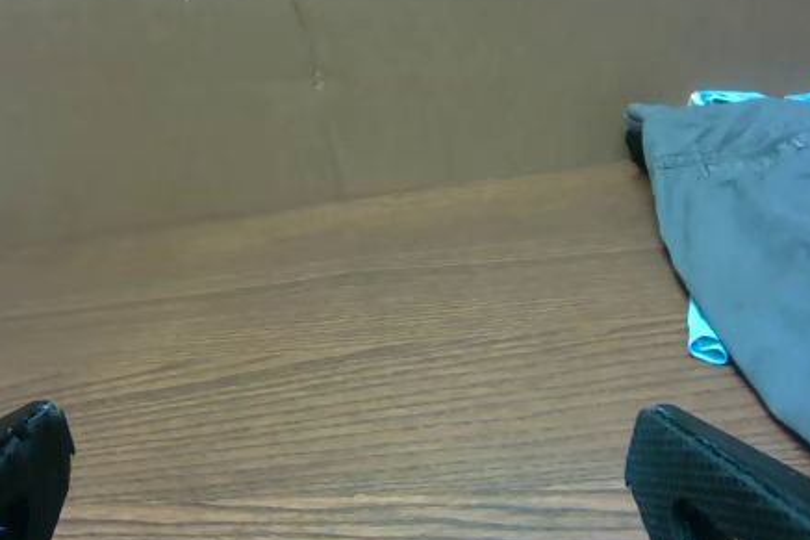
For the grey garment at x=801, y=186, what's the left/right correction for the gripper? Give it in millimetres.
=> Approximately 302 mm to the right.
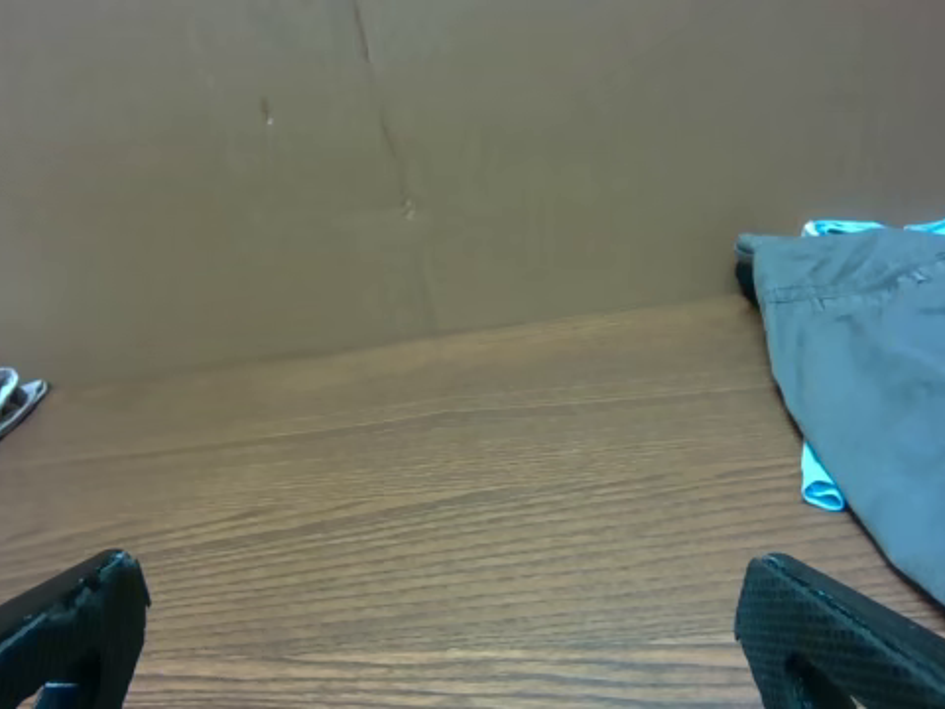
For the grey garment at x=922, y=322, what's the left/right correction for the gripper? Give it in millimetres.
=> Approximately 302 mm to the right.
